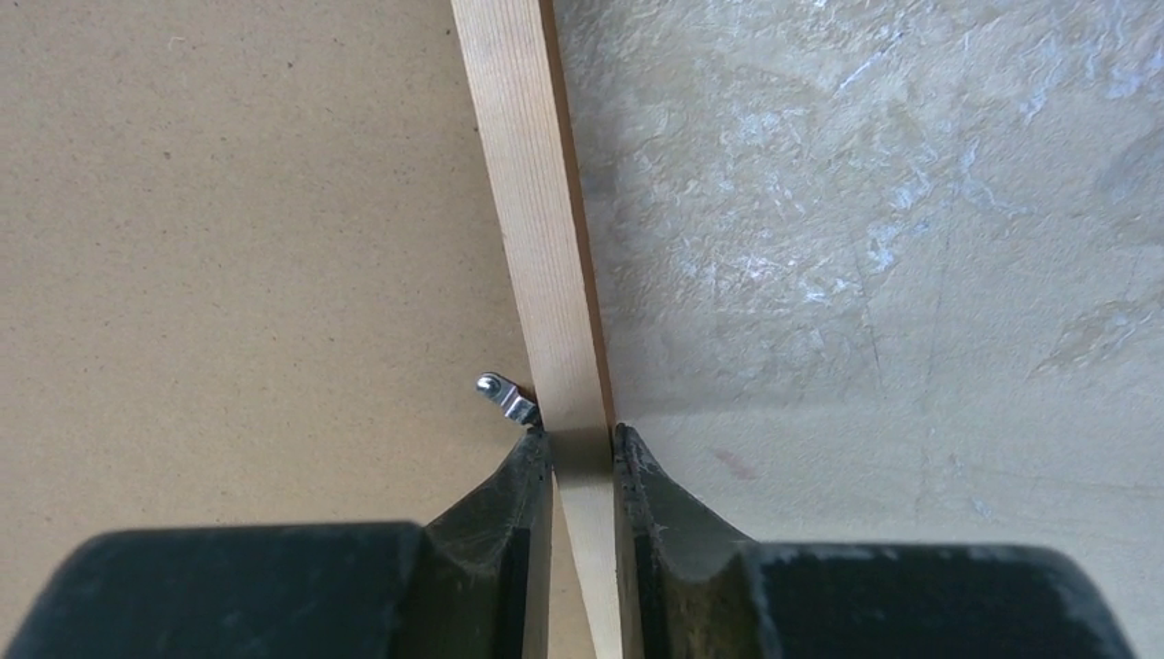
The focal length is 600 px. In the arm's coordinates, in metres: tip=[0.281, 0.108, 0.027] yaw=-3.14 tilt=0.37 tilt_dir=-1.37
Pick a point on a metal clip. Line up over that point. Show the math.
Metal clip: pixel (503, 396)
Going straight down, the gripper lands at: (585, 443)
Offset right in the image ≈ -0.022 m
Offset up in the image ≈ 0.007 m
Image right, in the arm's axes = (cos(yaw), sin(yaw)) = (cos(-3.14), sin(-3.14)) = (-1.000, -0.002)
Image up, in the arm's axes = (-sin(yaw), cos(yaw)) = (0.002, -1.000)
Move = offset right * image right + offset up * image up = -0.022 * (-1.000, -0.002) + 0.007 * (0.002, -1.000) = (0.022, -0.007) m
New position = tip + move = (0.281, 0.108) + (0.022, -0.007) = (0.303, 0.101) m
Distance to move = sqrt(0.022^2 + (-0.007)^2) = 0.023 m
Lined up before moving (within 0.02 m)? 0.023 >= 0.02, so no
